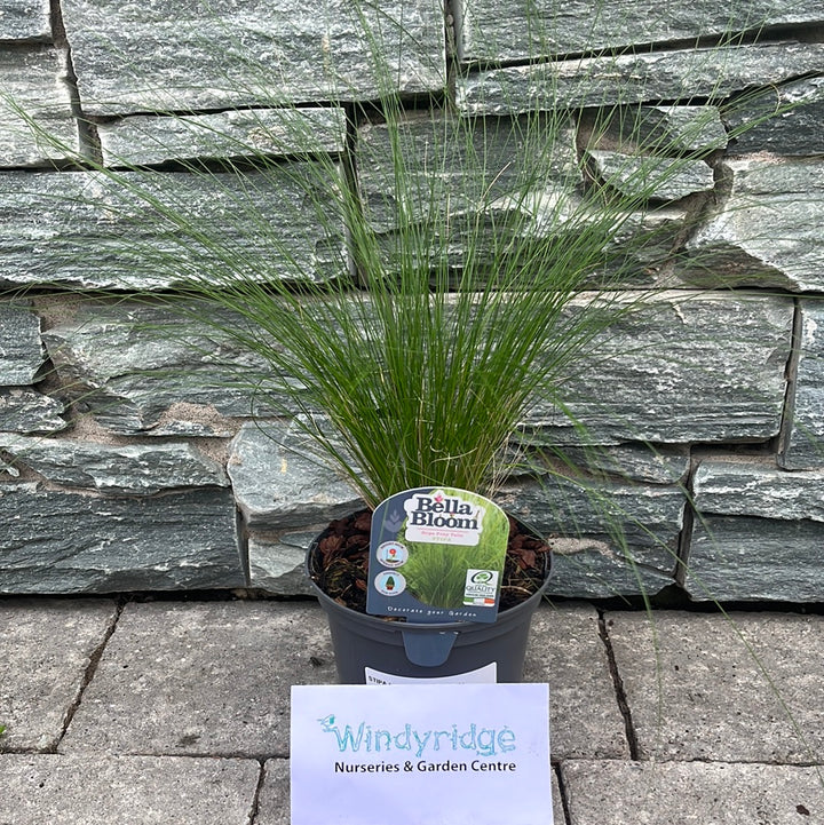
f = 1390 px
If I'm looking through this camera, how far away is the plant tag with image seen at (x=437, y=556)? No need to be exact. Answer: 103cm.
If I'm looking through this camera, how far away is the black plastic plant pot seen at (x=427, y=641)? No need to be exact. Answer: 105cm.
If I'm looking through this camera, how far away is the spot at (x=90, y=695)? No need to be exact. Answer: 123cm.
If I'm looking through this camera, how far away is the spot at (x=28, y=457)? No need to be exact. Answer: 131cm.
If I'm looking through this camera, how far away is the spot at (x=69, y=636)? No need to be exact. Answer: 132cm.
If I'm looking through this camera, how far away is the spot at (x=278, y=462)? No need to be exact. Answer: 129cm.
